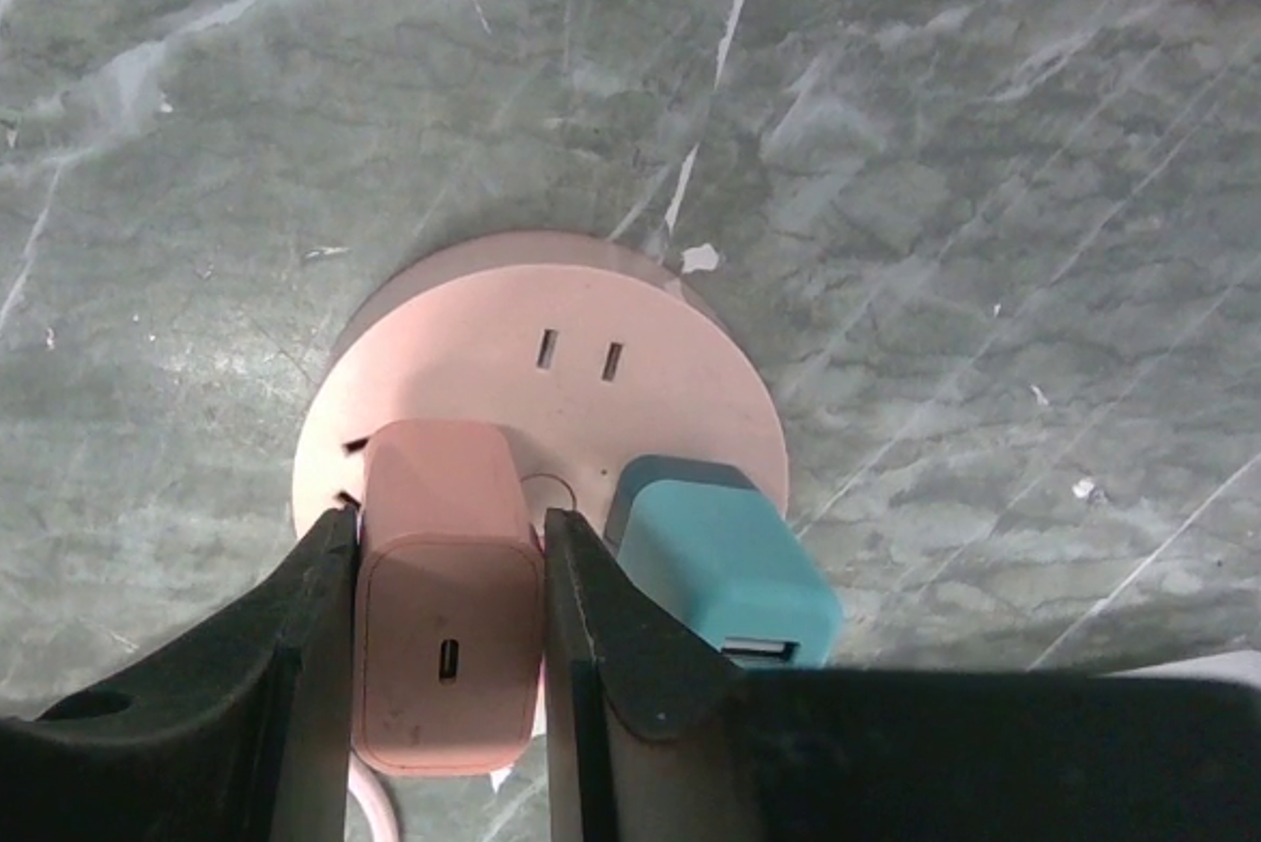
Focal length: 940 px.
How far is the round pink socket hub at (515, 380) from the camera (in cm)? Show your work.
Real size: about 8.1 cm
Endpoints: (324, 383), (758, 377)
Size in pixels = sqrt((758 - 324)^2 + (383 - 377)^2) = 434 px
Distance from the camera = focal length * real size / size in pixels = 940 * 8.1 / 434 = 17.5 cm
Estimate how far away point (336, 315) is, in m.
0.204
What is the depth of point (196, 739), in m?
0.062
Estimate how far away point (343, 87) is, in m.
0.186
